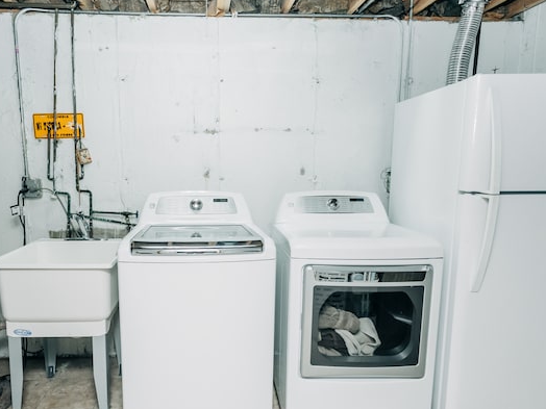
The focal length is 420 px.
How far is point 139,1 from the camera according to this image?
2.64 meters

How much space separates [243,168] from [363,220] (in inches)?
32.5

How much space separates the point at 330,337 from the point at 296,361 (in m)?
0.23

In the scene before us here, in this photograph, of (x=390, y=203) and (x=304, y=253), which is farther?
(x=390, y=203)

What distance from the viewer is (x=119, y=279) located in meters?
1.73

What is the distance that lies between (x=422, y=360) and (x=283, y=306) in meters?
0.69

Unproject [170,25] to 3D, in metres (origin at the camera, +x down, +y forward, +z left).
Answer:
(-1.07, 2.55, 0.61)

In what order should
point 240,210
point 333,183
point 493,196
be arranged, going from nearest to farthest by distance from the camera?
1. point 493,196
2. point 240,210
3. point 333,183

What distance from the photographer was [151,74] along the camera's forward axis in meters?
2.56

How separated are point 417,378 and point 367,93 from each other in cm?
170

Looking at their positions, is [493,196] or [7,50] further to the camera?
[7,50]

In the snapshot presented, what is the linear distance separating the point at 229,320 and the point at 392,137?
1616 millimetres

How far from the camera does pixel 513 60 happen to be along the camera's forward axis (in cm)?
268

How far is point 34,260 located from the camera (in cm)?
232

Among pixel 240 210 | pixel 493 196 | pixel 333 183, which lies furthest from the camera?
pixel 333 183

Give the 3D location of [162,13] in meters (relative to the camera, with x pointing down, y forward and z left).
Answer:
(-1.15, 2.56, 0.67)

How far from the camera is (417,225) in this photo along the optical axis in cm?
222

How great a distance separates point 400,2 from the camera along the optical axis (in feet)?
8.83

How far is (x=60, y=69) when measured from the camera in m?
2.54

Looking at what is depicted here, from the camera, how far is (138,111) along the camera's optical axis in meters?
2.58

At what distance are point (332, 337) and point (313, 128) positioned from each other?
1.31m

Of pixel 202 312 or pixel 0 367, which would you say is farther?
pixel 0 367

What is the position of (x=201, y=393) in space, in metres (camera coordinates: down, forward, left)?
(0.83, 1.80, 0.31)
